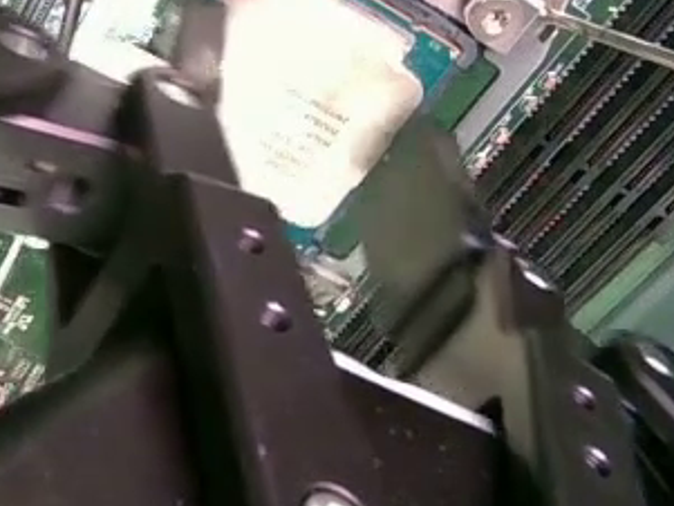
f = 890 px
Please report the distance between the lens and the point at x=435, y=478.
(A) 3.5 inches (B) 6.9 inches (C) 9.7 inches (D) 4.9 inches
A

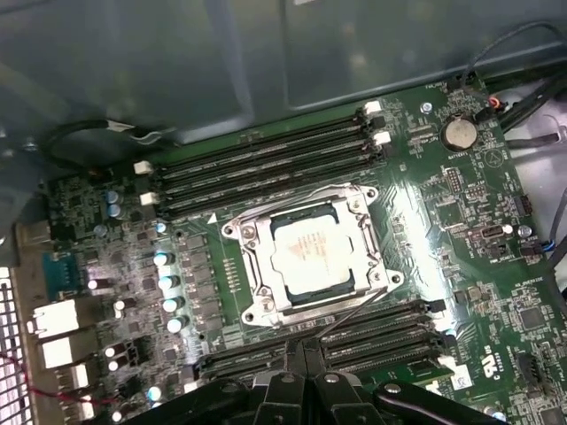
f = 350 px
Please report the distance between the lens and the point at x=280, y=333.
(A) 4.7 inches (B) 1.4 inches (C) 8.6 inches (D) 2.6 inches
C

